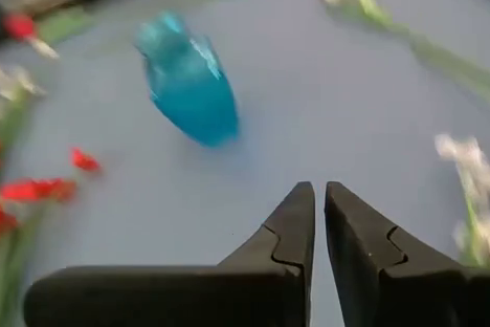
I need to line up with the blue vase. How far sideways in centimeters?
left 9.5 cm
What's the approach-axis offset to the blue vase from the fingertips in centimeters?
19.1 cm
